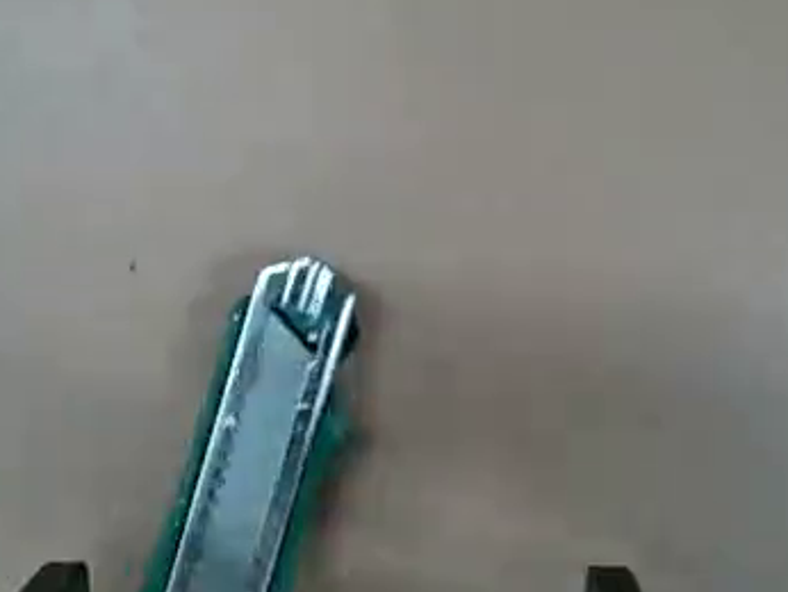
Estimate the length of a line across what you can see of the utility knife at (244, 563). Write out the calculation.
Real size ≈ 2.9 cm
Edge pixels: (161, 536), (293, 580)
Apparent size = sqrt((293 - 161)^2 + (580 - 536)^2) = 139 px
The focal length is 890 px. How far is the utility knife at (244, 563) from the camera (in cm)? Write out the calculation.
Depth = focal length * real size / apparent size = 890 * 2.9 / 139 = 18.6 cm
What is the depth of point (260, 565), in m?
0.183
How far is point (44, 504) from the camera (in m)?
0.197
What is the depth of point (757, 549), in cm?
19.8
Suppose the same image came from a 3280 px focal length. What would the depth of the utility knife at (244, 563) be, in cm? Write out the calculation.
Depth = focal length * real size / apparent size = 3280 * 2.9 / 139 = 68.4 cm
